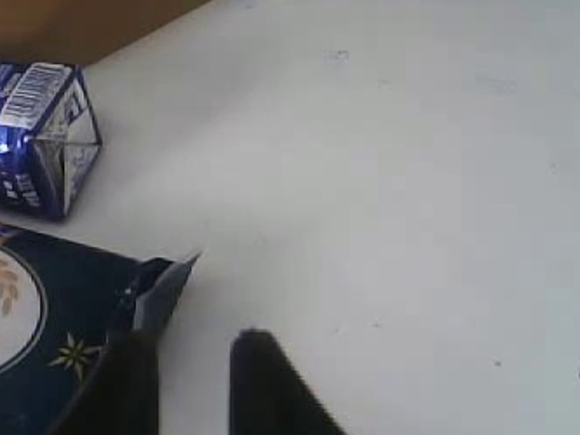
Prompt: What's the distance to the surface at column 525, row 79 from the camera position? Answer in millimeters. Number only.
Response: 355

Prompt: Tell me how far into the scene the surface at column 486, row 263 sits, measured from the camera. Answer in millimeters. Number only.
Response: 292

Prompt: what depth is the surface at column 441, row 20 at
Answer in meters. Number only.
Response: 0.386

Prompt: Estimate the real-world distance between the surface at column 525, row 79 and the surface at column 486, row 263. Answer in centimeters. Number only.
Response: 9.9

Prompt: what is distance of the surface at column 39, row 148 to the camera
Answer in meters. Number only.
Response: 0.278

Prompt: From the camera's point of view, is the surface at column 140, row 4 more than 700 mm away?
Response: Nope.

